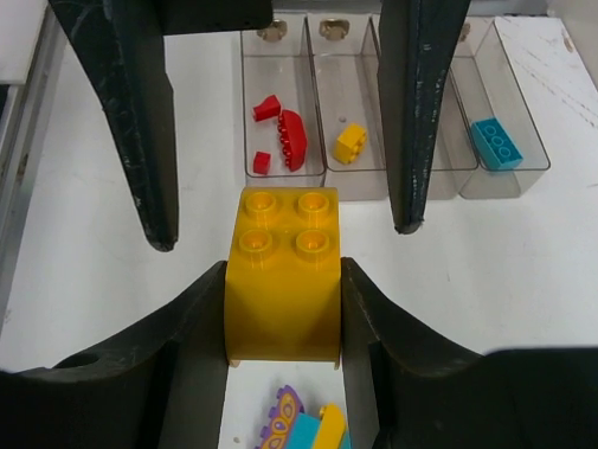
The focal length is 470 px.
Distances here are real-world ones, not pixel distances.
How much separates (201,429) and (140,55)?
8.7 cm

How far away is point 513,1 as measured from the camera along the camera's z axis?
784 mm

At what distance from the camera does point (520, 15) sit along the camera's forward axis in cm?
69.5

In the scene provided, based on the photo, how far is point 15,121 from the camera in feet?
1.72

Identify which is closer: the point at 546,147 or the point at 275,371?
the point at 275,371

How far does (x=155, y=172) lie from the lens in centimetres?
11.9

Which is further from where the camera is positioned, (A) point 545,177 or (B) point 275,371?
(A) point 545,177

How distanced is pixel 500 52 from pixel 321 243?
53.8 centimetres

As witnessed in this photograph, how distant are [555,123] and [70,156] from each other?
0.58 meters

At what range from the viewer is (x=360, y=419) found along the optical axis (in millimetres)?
92

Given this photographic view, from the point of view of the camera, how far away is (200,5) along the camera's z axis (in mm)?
148

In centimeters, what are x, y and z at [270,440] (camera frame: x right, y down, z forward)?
(-2.2, 16.7, 36.7)

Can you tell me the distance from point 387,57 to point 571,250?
46.0 cm

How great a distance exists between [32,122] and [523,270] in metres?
0.56

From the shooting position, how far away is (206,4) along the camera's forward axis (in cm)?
14.8

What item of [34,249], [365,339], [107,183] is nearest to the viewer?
[365,339]

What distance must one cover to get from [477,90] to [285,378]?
0.43 meters

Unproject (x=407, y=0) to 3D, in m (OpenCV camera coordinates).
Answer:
(0.026, -0.053, 0.108)

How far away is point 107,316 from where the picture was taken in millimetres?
431

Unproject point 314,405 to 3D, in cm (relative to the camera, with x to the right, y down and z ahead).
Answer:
(1.3, 15.7, 41.0)

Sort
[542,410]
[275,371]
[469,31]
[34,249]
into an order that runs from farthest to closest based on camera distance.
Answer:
[469,31]
[34,249]
[275,371]
[542,410]

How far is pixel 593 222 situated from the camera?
0.52m

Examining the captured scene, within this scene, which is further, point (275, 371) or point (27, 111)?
point (27, 111)
